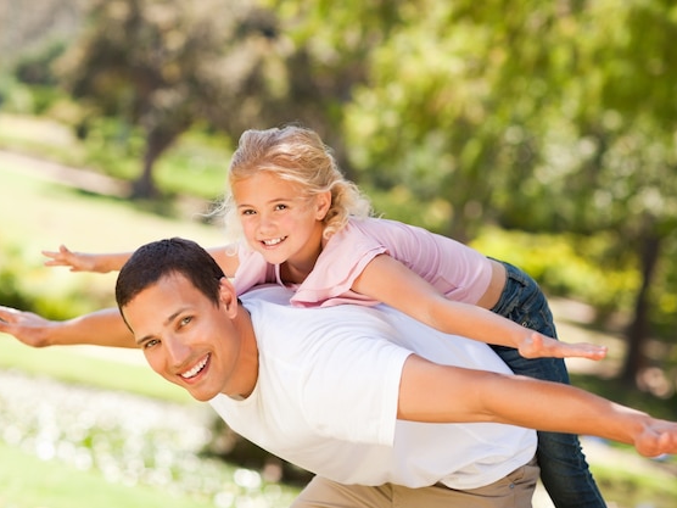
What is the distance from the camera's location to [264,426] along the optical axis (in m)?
2.92

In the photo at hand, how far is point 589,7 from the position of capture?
10.0m

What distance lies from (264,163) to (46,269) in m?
17.5

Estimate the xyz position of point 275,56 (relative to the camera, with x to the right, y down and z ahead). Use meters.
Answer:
(-2.10, -6.62, 37.93)

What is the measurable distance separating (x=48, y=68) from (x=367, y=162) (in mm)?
28935

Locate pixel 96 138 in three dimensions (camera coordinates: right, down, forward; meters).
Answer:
(-9.44, -4.52, 44.22)

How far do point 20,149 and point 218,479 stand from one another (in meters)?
35.7

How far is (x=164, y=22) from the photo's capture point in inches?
1449

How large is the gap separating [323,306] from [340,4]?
7136 millimetres

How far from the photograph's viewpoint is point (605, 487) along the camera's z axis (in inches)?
473

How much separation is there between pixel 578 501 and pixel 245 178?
1381 mm

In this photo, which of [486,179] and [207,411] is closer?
[207,411]

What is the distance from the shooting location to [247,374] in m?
2.90

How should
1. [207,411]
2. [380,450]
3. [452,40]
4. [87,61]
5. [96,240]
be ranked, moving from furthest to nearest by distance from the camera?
[87,61] > [96,240] > [452,40] > [207,411] > [380,450]

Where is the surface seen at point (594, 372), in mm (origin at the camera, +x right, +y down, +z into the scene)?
(5311, 2447, 23356)

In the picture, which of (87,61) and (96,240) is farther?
(87,61)

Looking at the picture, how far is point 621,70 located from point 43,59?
46.9 m

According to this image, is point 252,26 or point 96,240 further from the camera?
point 252,26

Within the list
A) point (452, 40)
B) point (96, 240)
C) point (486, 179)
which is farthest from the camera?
point (96, 240)

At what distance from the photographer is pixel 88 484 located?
23.4 feet

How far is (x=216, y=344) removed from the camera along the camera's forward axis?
2.83m

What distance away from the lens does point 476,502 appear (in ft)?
10.2

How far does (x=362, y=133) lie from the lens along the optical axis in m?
24.4
